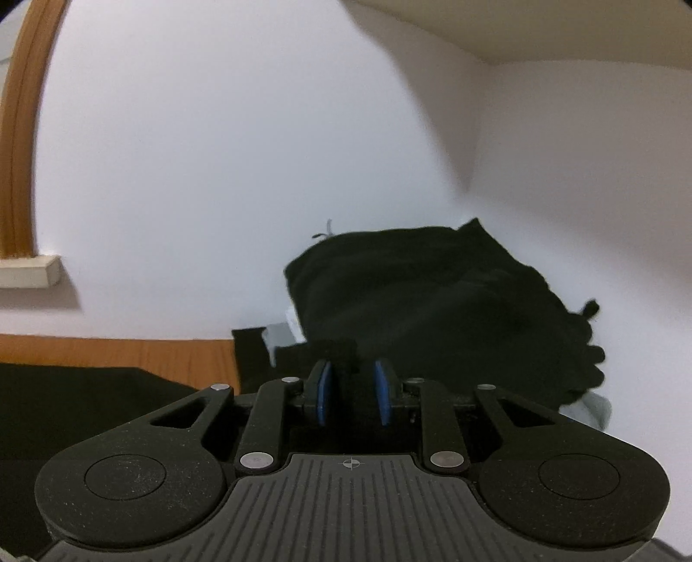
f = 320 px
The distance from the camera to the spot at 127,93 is 24 centimetres.
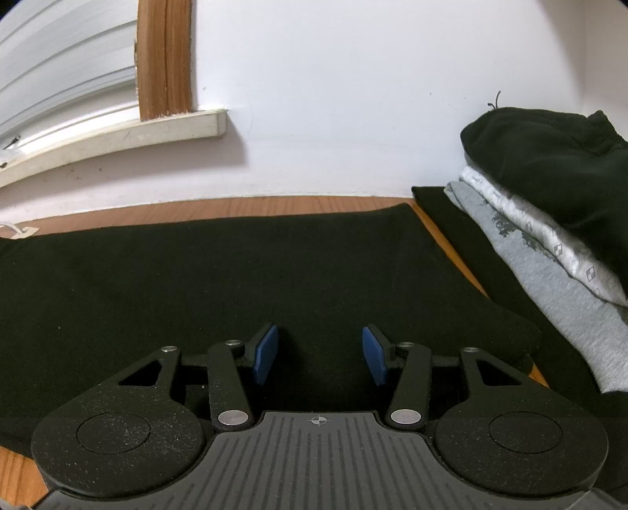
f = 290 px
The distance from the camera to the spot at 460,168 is 36 centimetres.
